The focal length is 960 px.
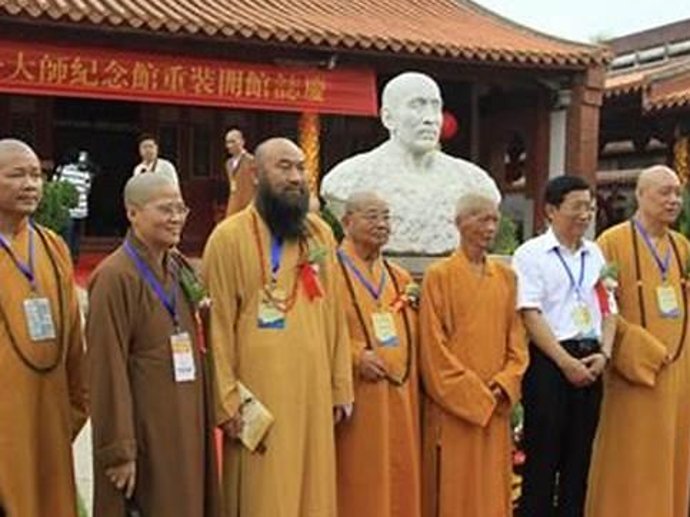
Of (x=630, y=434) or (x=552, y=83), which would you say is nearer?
(x=630, y=434)

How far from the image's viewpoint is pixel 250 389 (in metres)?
2.89

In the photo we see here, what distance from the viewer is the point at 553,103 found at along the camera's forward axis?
11.3m

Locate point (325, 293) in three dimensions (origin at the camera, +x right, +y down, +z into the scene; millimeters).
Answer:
(-64, 112, 3069)

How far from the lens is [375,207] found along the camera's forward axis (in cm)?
328

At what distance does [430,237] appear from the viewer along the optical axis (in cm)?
468

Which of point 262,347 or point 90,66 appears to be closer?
point 262,347

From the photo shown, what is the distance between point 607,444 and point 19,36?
690 cm

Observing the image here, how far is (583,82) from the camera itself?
1089 centimetres

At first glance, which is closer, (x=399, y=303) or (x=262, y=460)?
(x=262, y=460)

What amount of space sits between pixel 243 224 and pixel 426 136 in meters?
1.73

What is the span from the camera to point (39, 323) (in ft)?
8.69

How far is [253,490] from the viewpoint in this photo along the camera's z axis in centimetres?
287

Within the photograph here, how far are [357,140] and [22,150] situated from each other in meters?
9.60

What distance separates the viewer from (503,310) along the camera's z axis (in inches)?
136

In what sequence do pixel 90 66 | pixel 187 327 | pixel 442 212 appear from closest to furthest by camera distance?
pixel 187 327, pixel 442 212, pixel 90 66

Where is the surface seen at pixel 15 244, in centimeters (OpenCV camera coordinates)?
(-93, -4, 268)

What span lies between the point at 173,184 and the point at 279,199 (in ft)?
1.30

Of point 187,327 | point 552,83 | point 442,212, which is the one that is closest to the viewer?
point 187,327

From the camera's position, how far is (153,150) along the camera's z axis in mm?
8053

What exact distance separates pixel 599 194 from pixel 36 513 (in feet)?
44.7

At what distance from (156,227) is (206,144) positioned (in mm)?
8892

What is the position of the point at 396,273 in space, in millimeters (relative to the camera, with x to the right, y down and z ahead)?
(183, 54, 3467)
